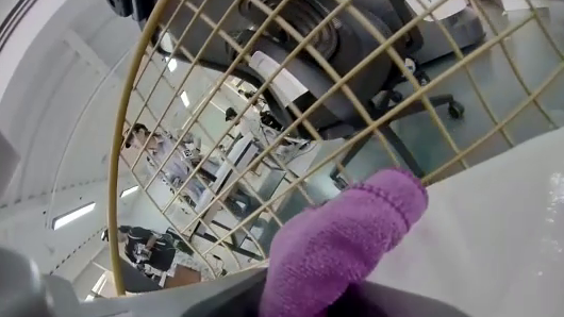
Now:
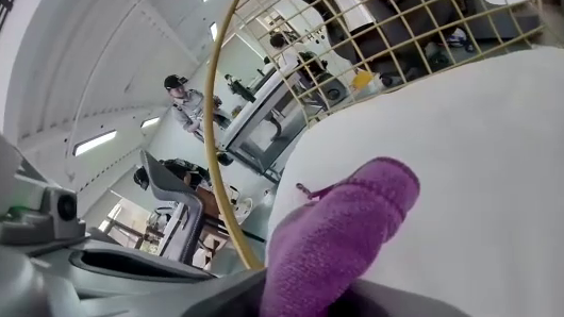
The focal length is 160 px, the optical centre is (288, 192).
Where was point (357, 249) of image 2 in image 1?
on the gripper
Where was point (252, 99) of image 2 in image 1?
[212, 179]
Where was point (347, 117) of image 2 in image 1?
hidden
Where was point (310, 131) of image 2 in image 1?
hidden
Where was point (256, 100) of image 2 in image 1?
[216, 180]
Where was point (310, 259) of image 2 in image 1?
on the gripper
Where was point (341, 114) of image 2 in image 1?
hidden
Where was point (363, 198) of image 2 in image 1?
on the gripper
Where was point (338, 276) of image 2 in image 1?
on the gripper
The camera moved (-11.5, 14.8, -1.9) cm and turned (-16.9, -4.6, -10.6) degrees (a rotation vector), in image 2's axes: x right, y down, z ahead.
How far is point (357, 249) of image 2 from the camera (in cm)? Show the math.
Same point in image 1: it moves with the camera, so can't triangulate
Depth by eye ≈ 5.6 cm
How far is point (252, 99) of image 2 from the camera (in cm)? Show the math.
Same point in image 1: (212, 179)
Lens distortion: too large to triangulate
Depth by eye ≈ 86.5 cm
